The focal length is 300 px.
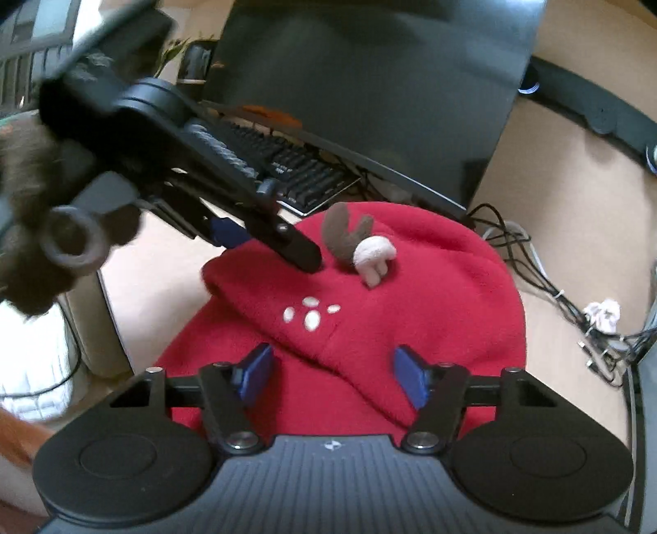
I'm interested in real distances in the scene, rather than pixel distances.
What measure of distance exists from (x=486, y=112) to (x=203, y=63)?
0.932 meters

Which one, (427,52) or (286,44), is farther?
(286,44)

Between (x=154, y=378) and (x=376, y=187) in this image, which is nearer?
(x=154, y=378)

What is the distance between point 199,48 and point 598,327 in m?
1.284

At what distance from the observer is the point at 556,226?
0.406 m

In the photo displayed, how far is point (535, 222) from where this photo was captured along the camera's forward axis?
1.406 feet

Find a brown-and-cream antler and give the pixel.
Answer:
[357, 246]

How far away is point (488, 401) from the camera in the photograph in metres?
0.080

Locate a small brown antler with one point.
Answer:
[341, 234]

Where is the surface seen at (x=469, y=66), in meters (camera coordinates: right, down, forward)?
(0.155, -0.235, 0.291)

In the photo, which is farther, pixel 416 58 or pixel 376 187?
pixel 376 187

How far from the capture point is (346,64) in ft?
1.308

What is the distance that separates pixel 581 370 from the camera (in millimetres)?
256

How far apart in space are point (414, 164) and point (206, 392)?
36.2cm

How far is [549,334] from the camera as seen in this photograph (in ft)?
0.976

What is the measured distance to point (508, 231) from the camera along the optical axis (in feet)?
1.459

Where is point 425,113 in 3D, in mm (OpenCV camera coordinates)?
(108, -187, 345)

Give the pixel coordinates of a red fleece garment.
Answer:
(431, 287)

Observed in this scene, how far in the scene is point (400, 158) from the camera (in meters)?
0.380

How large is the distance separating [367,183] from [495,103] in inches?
9.92

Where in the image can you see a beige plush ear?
(373, 258)
